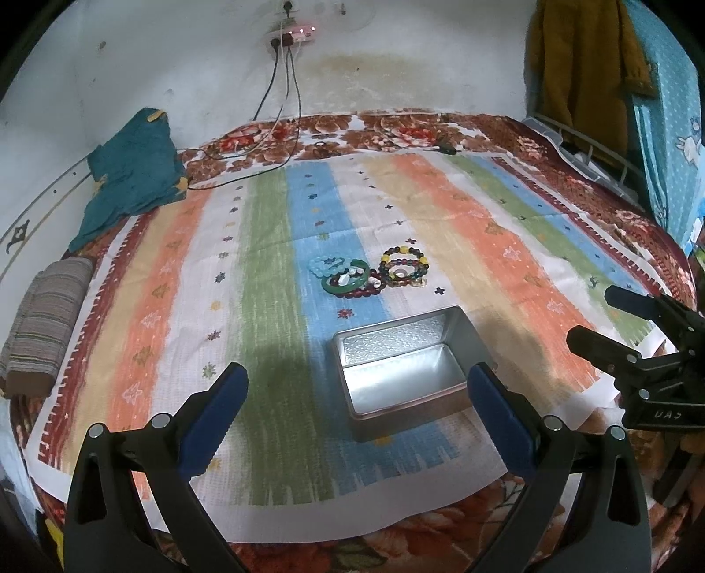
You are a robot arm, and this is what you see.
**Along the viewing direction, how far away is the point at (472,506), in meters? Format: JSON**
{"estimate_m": 0.155}

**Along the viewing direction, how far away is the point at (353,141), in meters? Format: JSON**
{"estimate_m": 0.832}

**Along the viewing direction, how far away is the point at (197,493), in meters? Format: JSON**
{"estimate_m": 0.178}

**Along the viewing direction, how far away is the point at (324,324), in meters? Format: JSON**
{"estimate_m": 0.344}

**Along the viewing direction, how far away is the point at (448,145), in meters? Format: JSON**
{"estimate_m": 0.837}

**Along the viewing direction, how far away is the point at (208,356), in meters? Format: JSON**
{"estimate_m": 0.301}

